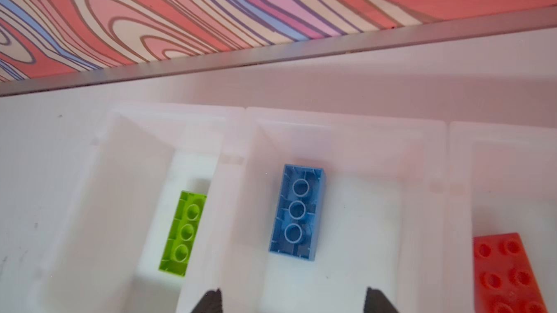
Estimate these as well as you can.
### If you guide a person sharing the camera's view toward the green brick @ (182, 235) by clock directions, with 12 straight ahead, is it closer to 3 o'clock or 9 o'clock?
9 o'clock

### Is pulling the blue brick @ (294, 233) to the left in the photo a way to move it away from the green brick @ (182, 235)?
no

